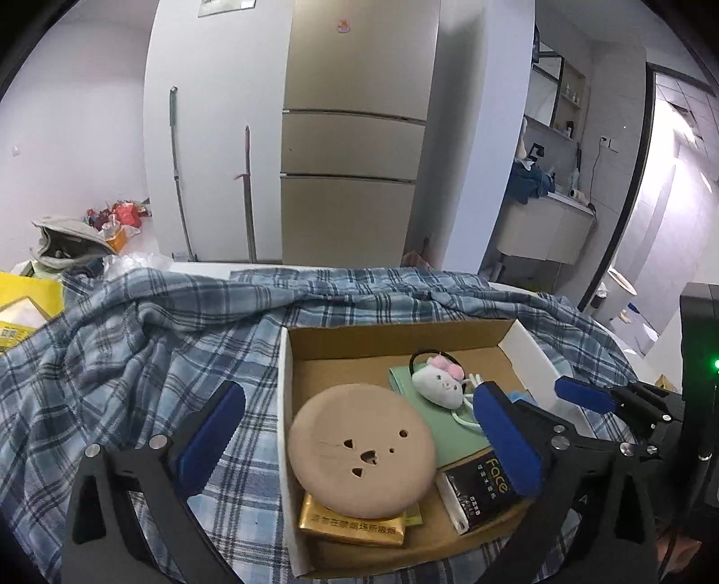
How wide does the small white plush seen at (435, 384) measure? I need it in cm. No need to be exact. I'd put it at 3cm.
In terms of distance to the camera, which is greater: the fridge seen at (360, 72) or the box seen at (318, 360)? the fridge
